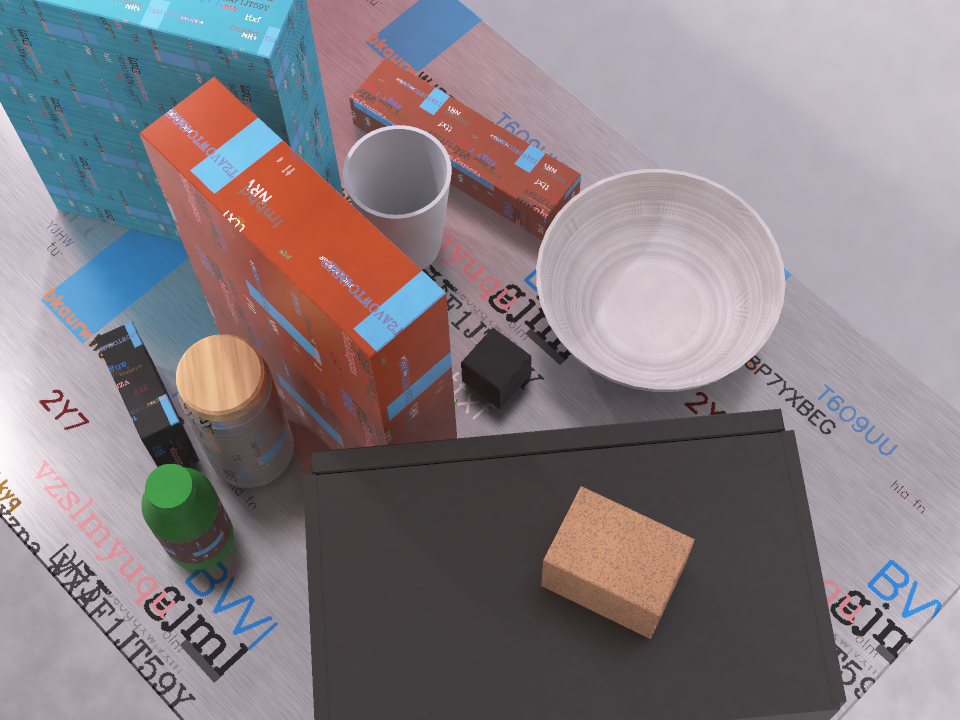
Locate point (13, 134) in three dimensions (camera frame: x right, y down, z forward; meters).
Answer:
(-0.369, -0.178, 1.188)

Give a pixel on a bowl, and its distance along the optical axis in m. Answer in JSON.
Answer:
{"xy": [660, 280], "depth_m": 1.122}

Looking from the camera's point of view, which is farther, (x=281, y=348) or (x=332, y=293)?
(x=281, y=348)

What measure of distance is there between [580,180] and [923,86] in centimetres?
39.0

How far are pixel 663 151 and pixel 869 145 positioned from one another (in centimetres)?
36.0

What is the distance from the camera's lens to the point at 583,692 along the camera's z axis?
808 mm

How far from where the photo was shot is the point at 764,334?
1047 mm

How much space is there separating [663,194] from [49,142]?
17.48 inches

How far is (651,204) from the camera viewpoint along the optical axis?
1118 mm

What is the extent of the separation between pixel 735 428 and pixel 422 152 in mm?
340

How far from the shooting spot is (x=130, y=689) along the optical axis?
5.420 feet

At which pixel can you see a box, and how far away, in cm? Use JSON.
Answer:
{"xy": [471, 147], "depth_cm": 113.3}

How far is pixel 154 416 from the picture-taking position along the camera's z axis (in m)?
1.005

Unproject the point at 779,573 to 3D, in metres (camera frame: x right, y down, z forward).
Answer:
(0.166, 0.119, 0.834)

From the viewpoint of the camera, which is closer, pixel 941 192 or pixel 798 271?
pixel 941 192

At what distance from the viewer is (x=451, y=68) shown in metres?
1.208

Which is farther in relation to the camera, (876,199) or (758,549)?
(876,199)

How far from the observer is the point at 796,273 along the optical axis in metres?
1.731

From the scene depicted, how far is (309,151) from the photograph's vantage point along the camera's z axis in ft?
3.301
